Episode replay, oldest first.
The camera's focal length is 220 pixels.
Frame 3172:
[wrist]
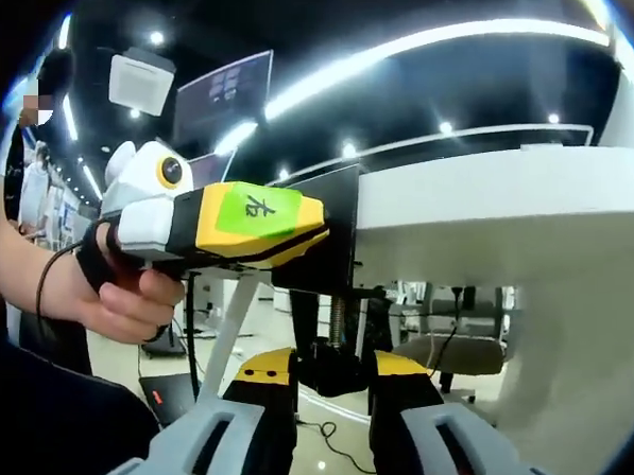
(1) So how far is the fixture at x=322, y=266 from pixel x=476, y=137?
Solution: 3595 mm
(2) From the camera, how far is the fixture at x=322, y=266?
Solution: 93 mm
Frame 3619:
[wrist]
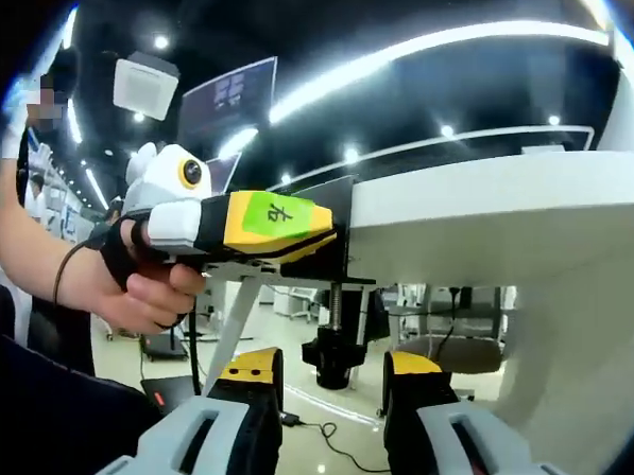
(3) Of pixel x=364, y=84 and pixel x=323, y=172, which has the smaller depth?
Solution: pixel x=364, y=84
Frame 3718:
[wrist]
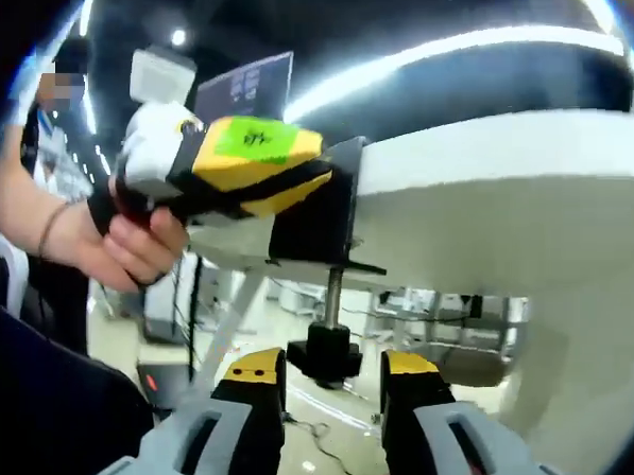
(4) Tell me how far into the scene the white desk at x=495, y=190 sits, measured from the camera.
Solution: 53 mm
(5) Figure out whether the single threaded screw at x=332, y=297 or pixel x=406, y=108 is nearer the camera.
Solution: the single threaded screw at x=332, y=297
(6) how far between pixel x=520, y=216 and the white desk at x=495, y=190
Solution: 25 mm
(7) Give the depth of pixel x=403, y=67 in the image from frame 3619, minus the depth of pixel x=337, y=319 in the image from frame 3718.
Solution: 1760 mm
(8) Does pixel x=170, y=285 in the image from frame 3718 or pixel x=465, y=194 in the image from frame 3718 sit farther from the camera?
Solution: pixel x=170, y=285 in the image from frame 3718
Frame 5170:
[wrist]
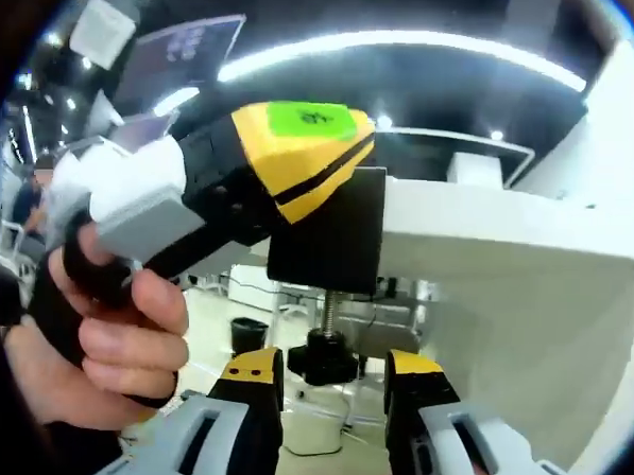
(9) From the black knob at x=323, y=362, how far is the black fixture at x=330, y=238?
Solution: 62 mm
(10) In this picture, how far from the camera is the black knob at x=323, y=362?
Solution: 98 mm
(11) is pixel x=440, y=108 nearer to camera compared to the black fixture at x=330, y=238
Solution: no
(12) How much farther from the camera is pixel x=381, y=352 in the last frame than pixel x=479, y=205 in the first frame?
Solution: 748 mm
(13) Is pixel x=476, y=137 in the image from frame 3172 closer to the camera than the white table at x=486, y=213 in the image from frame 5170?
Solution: no
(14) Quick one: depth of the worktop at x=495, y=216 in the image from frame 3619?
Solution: 68 mm
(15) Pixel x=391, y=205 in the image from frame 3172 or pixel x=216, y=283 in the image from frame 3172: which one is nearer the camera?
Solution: pixel x=391, y=205 in the image from frame 3172
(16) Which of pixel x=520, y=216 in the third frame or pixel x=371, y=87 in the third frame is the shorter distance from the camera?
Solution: pixel x=520, y=216 in the third frame
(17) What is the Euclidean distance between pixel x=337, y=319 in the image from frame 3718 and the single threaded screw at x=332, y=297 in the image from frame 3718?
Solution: 12 mm
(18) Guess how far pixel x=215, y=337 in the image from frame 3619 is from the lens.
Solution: 1957 mm
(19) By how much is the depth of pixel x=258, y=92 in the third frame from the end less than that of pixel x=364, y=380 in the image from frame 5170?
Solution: 193 mm
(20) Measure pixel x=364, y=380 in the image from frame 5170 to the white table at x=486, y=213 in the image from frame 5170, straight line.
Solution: 1190 mm
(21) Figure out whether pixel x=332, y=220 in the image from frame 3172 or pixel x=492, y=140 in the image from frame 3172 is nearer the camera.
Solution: pixel x=332, y=220 in the image from frame 3172
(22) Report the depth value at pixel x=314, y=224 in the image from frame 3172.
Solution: 84 mm
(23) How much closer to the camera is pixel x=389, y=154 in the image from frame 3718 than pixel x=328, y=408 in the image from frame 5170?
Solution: 789 mm
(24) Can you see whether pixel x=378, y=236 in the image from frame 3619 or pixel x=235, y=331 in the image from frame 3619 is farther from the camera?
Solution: pixel x=235, y=331 in the image from frame 3619
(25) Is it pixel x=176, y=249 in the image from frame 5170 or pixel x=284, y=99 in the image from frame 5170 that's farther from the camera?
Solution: pixel x=284, y=99 in the image from frame 5170
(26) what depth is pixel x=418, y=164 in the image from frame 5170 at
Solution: 3606 mm
